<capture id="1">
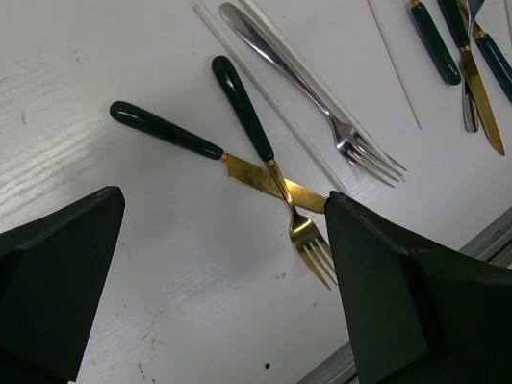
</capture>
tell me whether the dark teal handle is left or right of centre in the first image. left
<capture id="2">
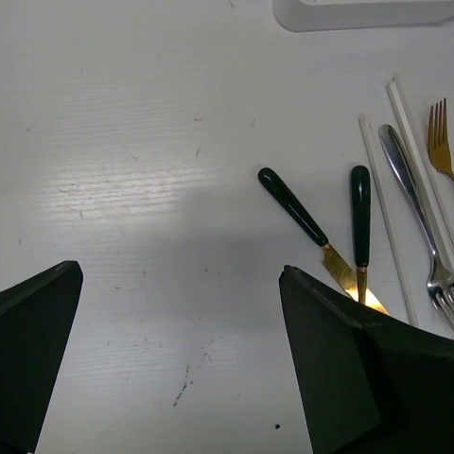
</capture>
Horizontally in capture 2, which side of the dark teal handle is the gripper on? left
